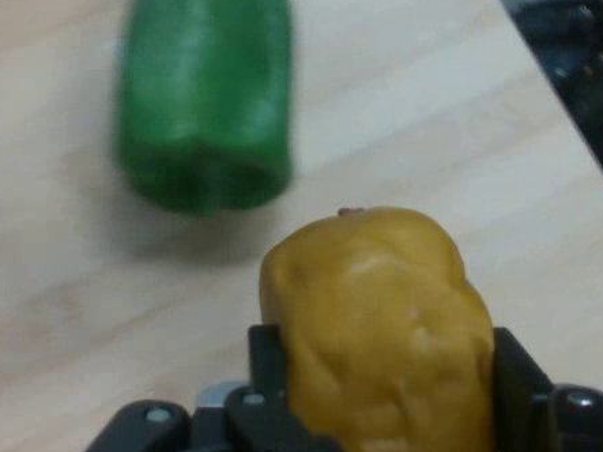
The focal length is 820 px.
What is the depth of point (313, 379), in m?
0.163
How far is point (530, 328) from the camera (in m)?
0.325
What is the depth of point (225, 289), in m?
0.323
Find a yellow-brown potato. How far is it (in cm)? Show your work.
Location: (385, 349)
Edge pixels: (287, 355), (493, 350)
Apparent size = sqrt((493 - 287)^2 + (355 - 350)^2) = 206 px
Physical size: about 4.1 cm
Distance from the camera = focal length * physical size / apparent size = 820 * 4.1 / 206 = 16.3 cm
